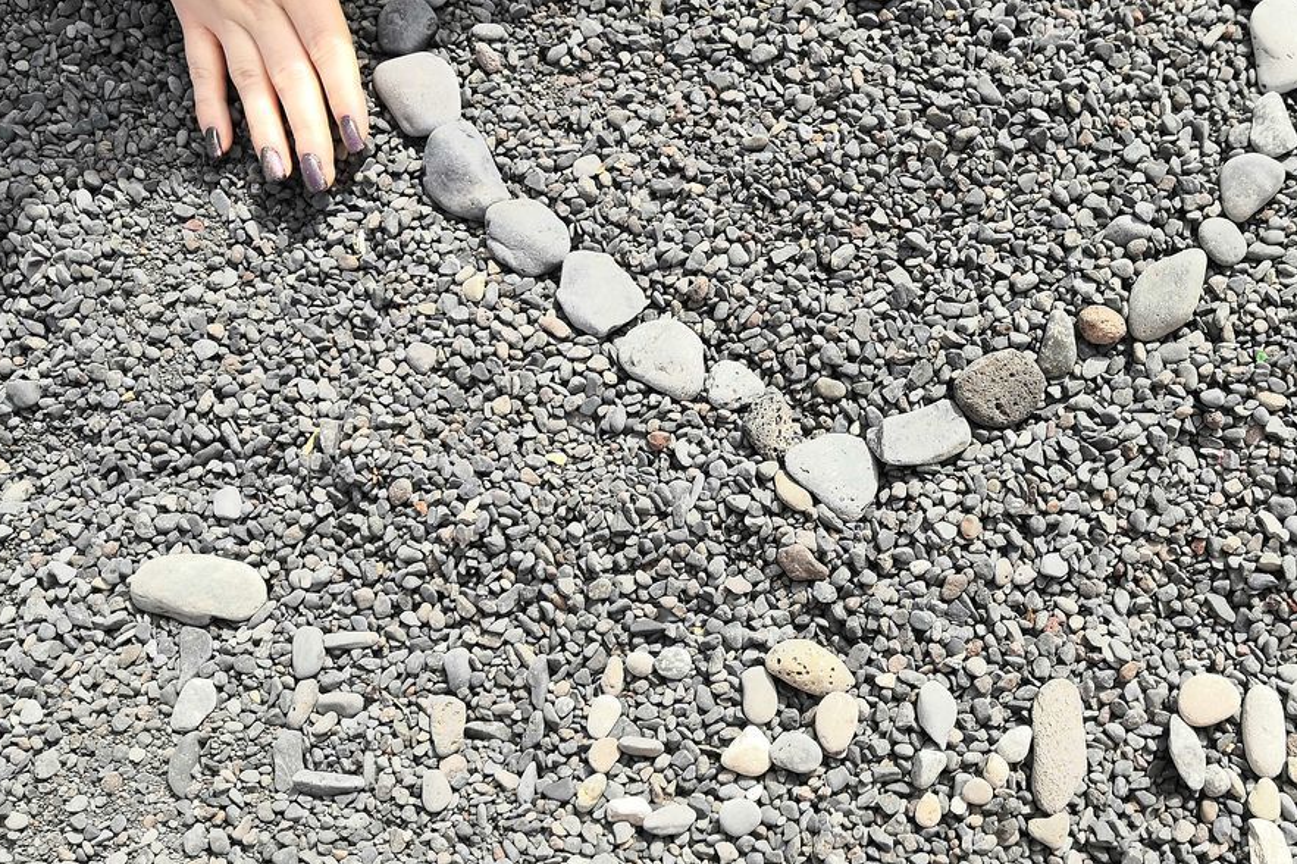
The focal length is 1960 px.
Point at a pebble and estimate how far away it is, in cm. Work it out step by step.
Pixel: (197, 589)
Edge pixels: (128, 584), (269, 592)
Apparent size = √((269 − 128)² + (592 − 584)²) = 141 px
Physical size ≈ 6.2 cm
Depth = focal length × physical size ÷ apparent size = 1960 × 6.2 ÷ 141 = 86.2 cm
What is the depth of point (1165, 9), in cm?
92.1
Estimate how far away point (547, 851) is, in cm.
83.7
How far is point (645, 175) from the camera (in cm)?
90.7
